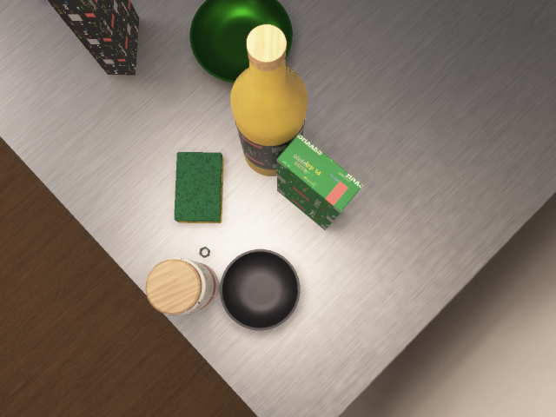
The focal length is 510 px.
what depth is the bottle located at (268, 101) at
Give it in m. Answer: 0.449
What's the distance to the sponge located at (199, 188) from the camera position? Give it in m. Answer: 0.645
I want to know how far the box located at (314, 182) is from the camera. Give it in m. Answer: 0.497
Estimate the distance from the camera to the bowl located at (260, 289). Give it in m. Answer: 0.648
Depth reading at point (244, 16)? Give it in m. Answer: 0.702
